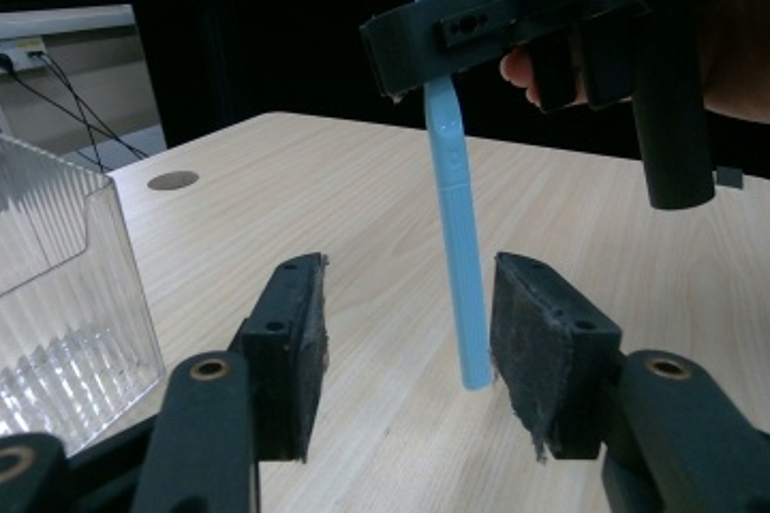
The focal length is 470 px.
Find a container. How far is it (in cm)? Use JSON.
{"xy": [39, 358], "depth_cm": 17.4}
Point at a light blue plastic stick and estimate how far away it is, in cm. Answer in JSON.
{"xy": [443, 107], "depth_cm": 15.6}
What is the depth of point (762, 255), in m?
0.318
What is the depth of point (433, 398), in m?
0.221
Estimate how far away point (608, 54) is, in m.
0.159
